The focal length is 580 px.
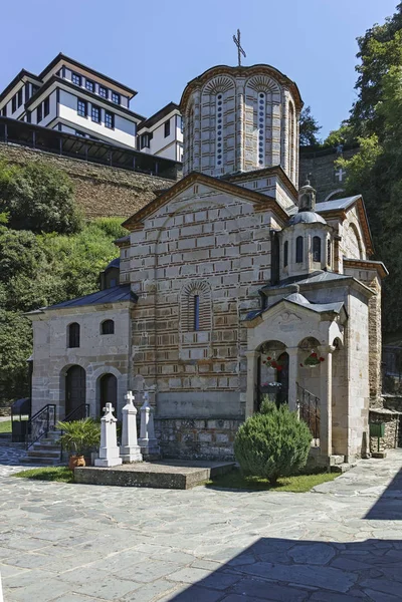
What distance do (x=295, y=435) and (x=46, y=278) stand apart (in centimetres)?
2391

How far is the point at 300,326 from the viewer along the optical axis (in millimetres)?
13008

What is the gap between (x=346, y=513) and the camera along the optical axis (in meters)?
8.48

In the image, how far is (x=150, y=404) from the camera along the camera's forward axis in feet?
54.6

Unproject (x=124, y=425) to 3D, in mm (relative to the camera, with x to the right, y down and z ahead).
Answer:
(-1802, 2933, 13680)

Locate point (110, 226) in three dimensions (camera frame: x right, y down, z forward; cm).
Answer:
(-615, -506, 3947)

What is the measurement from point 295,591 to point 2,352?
2598 cm

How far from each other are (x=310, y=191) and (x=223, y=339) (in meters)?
4.64

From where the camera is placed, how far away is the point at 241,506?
933cm

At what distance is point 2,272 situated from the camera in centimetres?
3162

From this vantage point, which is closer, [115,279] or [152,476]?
[152,476]

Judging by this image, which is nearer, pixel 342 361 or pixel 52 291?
pixel 342 361

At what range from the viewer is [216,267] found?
53.8 ft

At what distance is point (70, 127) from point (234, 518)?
150 feet

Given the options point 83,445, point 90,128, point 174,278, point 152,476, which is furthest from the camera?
point 90,128

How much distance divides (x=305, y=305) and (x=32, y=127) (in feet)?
120

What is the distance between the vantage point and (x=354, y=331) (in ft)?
45.4

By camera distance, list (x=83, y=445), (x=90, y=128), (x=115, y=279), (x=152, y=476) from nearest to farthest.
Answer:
(x=152, y=476) → (x=83, y=445) → (x=115, y=279) → (x=90, y=128)

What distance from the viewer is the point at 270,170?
710 inches

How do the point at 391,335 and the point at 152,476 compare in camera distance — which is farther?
the point at 391,335

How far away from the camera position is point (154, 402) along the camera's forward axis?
16.7 metres

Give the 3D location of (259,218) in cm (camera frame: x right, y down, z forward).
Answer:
(160, -226, 1588)

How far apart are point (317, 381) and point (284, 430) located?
311 cm
